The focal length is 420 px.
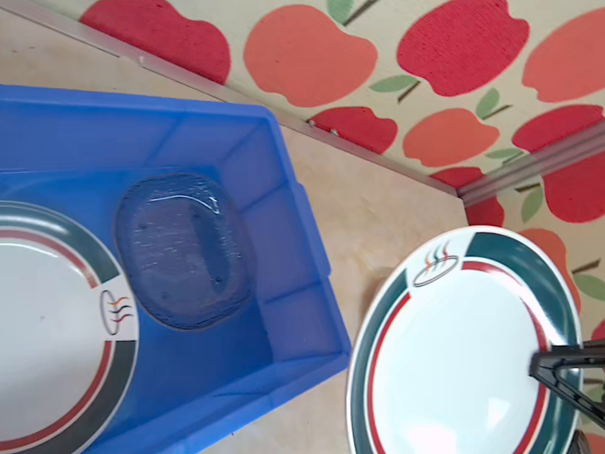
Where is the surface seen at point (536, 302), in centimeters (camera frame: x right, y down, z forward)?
(15.1, 4.7, 29.6)

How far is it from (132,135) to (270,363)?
0.250 meters

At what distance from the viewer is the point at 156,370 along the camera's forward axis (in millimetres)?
342

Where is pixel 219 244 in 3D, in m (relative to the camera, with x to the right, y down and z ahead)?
(-0.087, 0.017, 0.417)

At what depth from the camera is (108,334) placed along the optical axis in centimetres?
30.7

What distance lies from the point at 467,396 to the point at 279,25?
0.411m

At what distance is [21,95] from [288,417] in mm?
362

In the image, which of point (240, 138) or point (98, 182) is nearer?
point (98, 182)

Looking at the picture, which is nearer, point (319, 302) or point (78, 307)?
point (78, 307)

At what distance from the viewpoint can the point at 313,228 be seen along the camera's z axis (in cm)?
40.1

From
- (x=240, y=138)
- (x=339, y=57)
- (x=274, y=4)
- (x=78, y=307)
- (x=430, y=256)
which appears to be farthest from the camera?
(x=339, y=57)

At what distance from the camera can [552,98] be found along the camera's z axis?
722 mm

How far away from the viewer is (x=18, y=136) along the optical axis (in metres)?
0.272

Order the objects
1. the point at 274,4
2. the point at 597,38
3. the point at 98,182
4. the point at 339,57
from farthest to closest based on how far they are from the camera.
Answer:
the point at 597,38, the point at 339,57, the point at 274,4, the point at 98,182

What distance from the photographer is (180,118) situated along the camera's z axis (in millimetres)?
341

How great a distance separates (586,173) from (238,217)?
692 mm

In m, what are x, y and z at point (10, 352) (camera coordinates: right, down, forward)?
(-0.203, 0.081, 0.259)

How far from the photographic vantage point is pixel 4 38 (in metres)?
0.347

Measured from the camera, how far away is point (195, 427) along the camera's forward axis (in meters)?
0.273

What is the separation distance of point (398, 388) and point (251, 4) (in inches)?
15.74

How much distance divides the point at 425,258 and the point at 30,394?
0.271m

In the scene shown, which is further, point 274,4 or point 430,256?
point 274,4

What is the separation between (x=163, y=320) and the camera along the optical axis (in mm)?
350
